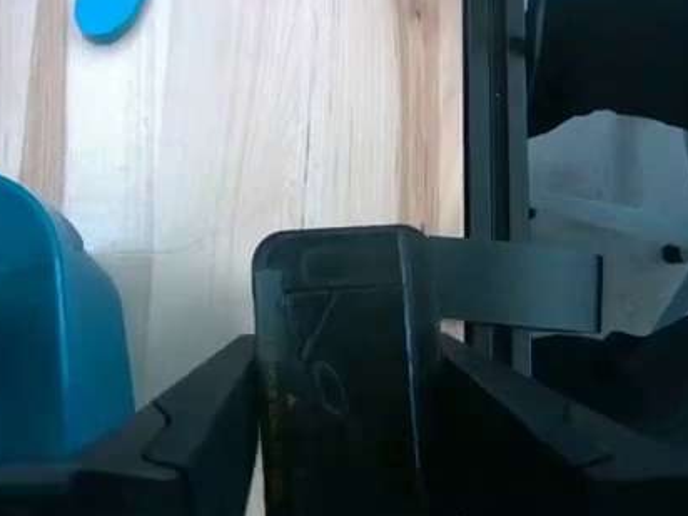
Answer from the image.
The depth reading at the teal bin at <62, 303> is 9.8 centimeters.
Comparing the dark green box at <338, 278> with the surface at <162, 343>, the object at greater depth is the surface at <162, 343>.
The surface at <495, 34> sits 19.3 centimeters from the camera.
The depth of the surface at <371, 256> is 9.0 centimeters.
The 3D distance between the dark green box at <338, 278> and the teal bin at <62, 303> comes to 5.3 centimeters.
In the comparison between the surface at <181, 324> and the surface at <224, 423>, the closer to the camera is the surface at <224, 423>.
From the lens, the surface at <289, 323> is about 8.9 centimeters away.
